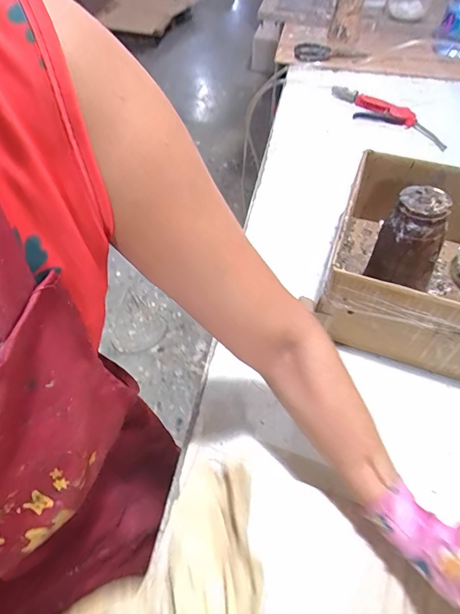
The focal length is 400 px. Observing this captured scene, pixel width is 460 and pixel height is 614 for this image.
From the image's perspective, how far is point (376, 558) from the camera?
359 mm

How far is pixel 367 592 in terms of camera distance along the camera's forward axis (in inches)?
13.58

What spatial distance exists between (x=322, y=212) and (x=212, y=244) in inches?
44.36

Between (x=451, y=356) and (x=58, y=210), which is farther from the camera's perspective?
(x=451, y=356)

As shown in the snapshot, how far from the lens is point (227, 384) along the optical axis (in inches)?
19.10

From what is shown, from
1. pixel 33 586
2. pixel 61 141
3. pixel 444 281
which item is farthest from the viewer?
pixel 444 281

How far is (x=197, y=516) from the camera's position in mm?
341

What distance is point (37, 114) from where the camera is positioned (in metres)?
0.177

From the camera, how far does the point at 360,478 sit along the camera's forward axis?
35.0cm

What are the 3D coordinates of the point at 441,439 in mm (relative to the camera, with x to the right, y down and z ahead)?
(245, 153, 462)

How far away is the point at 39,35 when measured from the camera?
0.166 metres

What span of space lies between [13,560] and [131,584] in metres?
0.100

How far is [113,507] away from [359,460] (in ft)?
0.852

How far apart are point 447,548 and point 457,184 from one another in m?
0.463

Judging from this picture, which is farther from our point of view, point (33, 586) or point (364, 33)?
point (364, 33)

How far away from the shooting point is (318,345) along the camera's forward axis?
0.345m

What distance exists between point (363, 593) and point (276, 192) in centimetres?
127.0

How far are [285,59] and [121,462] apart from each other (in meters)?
1.084

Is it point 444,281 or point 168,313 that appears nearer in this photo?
point 444,281

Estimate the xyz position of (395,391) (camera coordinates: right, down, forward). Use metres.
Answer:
(0.204, 0.104, 0.493)

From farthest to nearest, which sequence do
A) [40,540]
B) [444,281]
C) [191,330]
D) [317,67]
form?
[191,330] → [317,67] → [444,281] → [40,540]

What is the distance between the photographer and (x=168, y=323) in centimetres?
159.6

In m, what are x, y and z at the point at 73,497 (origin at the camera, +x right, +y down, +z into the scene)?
(-0.122, 0.148, 0.312)
